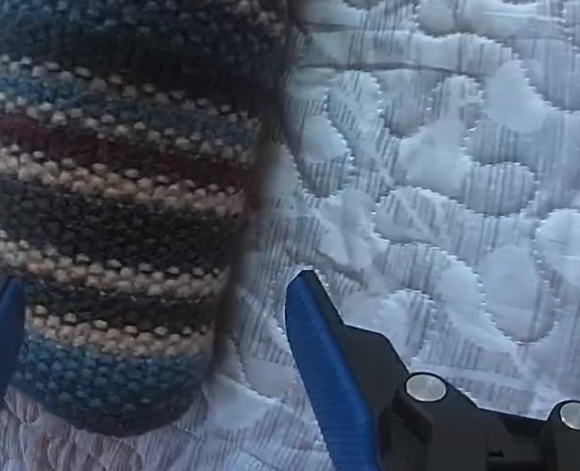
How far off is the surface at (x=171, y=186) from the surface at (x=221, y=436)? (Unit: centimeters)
Roughly 9.2 centimeters.
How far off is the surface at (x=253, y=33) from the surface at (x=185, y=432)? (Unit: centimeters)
Roughly 13.7 centimeters.
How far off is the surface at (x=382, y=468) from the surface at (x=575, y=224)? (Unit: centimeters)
Roughly 9.6 centimeters.
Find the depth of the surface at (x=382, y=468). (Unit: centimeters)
Close to 7.7 centimeters.
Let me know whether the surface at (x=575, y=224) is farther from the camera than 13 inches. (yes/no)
No
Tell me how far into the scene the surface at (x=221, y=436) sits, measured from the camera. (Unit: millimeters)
181 millimeters.
